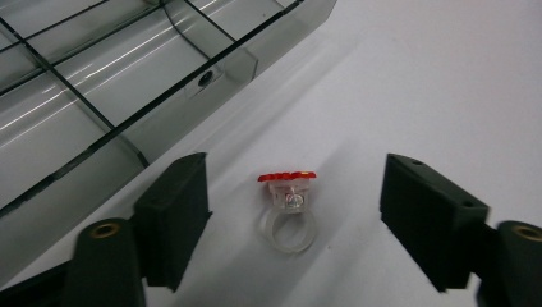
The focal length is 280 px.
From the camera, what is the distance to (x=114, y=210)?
0.360 feet

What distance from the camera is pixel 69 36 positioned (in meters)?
0.13

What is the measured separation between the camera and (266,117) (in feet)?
0.45

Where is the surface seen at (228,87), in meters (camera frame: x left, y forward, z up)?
(0.018, 0.117, 0.028)

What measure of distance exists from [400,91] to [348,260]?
101 mm

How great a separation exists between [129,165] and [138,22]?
0.08 m

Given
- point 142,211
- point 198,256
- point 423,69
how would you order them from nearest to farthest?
point 142,211 → point 198,256 → point 423,69

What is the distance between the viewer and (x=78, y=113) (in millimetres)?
120

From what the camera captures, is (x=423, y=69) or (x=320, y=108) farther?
(x=423, y=69)

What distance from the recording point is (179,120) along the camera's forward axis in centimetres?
10.3

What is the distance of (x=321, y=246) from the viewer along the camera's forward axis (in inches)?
4.75

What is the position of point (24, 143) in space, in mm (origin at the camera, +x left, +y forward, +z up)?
(100, 112, 4)

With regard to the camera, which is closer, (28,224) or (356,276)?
(28,224)

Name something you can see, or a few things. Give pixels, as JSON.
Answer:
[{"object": "smoky clear compartment box", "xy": [96, 90]}]

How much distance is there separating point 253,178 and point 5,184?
9.6 cm

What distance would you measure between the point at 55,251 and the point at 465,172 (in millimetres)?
193

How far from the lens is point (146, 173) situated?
11.7cm

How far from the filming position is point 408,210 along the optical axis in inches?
3.21
